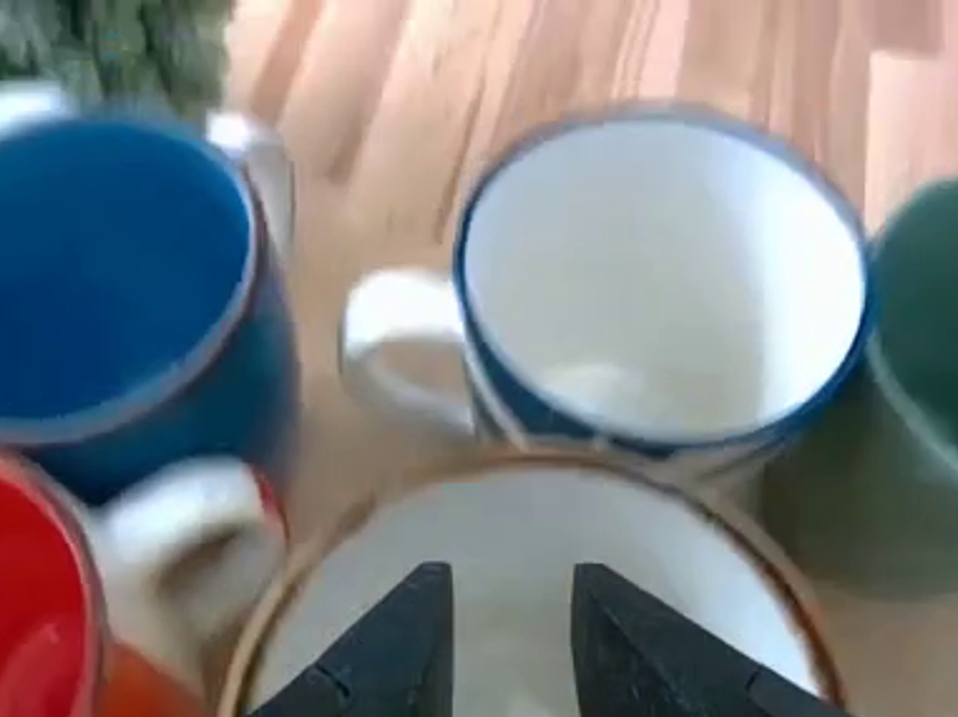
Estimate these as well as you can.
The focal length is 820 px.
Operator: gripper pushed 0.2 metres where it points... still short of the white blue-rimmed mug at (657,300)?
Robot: no
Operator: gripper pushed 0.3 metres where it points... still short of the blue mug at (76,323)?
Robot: no
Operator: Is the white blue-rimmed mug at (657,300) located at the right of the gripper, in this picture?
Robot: yes
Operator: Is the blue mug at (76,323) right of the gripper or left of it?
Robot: left
